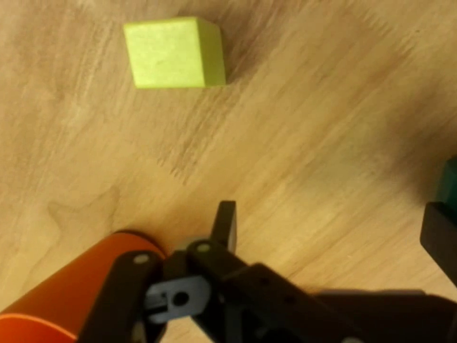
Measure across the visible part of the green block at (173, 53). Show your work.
True size: about 4.2 cm
Opposite edges: (129, 58), (222, 48)
Size in the image = sqrt((222 - 129)^2 + (58 - 48)^2) = 94 px
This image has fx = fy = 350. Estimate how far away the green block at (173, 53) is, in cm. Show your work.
Distance from the camera = focal length * true size / size in the image = 350 * 4.2 / 94 = 15.6 cm
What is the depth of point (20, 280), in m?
0.29
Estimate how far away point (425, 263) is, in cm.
19.9
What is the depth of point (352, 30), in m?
0.15
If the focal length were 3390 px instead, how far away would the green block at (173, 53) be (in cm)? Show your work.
Distance from the camera = focal length * true size / size in the image = 3390 * 4.2 / 94 = 151.5 cm
